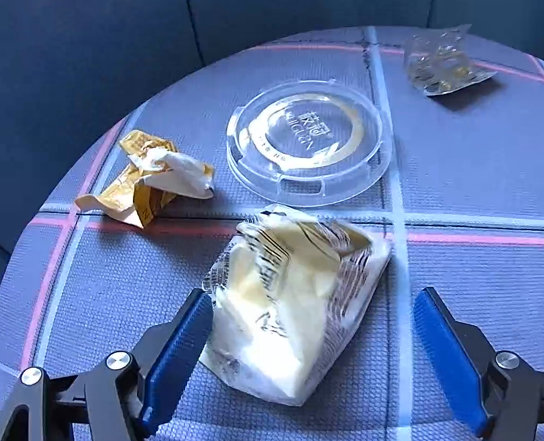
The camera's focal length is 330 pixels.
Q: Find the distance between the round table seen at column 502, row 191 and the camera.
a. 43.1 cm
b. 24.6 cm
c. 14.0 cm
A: c
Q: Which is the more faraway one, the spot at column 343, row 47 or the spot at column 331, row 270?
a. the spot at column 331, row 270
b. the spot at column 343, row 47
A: b
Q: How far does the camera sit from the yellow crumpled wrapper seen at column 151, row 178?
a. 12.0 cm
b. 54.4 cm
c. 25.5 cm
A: a
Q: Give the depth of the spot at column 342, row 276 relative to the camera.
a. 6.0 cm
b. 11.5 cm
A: b
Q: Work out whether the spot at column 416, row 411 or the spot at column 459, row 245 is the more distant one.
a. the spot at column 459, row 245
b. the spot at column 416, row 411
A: a
